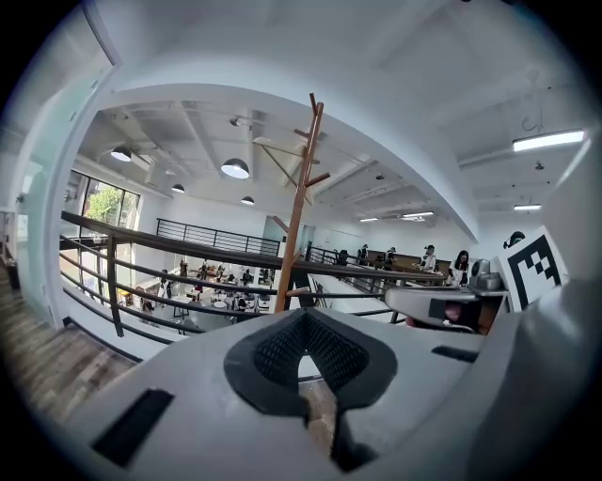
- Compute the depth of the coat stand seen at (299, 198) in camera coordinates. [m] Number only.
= 0.5
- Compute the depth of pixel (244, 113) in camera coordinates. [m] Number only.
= 2.0
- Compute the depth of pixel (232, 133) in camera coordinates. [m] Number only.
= 3.0
